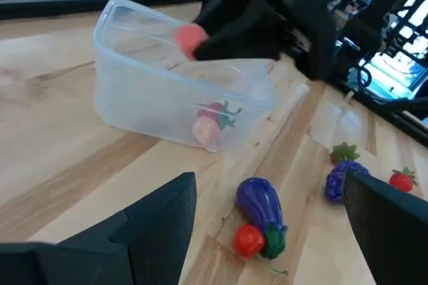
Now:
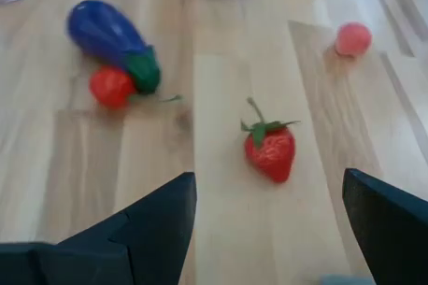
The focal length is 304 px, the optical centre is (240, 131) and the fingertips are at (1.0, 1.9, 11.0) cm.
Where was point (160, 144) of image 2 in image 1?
out of view
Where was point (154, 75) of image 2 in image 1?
[279, 247]
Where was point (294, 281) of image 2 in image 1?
out of view
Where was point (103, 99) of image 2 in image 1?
[240, 245]
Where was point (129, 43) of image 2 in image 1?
[273, 217]
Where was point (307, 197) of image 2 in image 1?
out of view
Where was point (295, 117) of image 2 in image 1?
out of view
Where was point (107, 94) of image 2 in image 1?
[245, 245]
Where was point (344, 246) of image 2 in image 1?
out of view
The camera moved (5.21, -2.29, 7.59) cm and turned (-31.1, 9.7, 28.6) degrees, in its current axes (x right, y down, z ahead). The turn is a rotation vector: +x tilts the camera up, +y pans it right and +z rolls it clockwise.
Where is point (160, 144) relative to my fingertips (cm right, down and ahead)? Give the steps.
Same point in image 1: out of view, so can't triangulate
Estimated depth ≈ 18.9 cm
Right of the camera = (x - centre x) · depth / focal length = (160 - 240) · 18.9 / 304 = -5.0 cm
Down from the camera = (y - centre y) · depth / focal length = (144 - 131) · 18.9 / 304 = 0.8 cm
Offset = (right, down, depth) - fingertips = (-5.0, 0.8, 18.9) - (1.0, 1.9, 11.0) = (-6.0, -1.1, 7.9) cm
Between the fingers? no
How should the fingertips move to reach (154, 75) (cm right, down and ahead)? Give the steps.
Same point in image 1: (279, 247)
Lens distortion: small
With the camera's turn undone = (279, 247) rotated by (31.1, -9.7, -28.6) degrees = (236, 64)
Disparity in x = 236 - 154 = 82 px
Pixels from centre = 236 - 240 = -4 px
Depth = (focal length · move right - pixels from centre · move ahead) / disparity = (304 · 5.21 - (-4) · 7.59) / 82 = (1583.84 - (-30.36)) / 82 = 1614.2 / 82 = 19.7 cm
Right of the camera = (x - centre x) · depth / focal length = (154 - 240) · 19.7 / 304 = -5.6 cm
Down from the camera = (y - centre y) · depth / focal length = (75 - 131) · 19.7 / 304 = -3.6 cm
Offset = (right, down, depth) - fingertips = (-5.6, -3.6, 19.7) - (1.0, 1.9, 11.0) = (-6.6, -5.5, 8.7) cm
Between the fingers? no
